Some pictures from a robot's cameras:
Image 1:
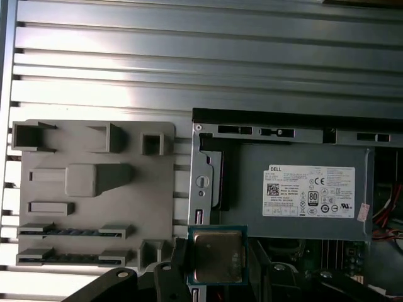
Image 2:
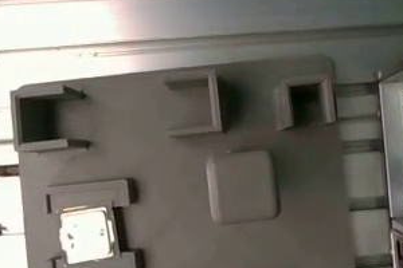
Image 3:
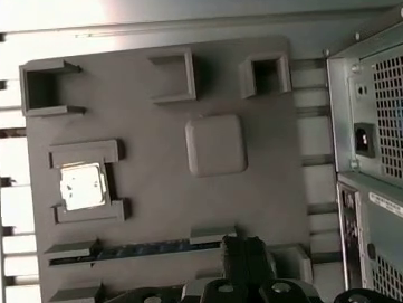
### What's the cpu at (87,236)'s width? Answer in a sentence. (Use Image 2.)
The cpu at (87,236) is roughly 4 centimetres across.

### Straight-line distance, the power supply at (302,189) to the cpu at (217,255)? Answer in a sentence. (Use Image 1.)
The real-world distance between the power supply at (302,189) and the cpu at (217,255) is approximately 10 centimetres.

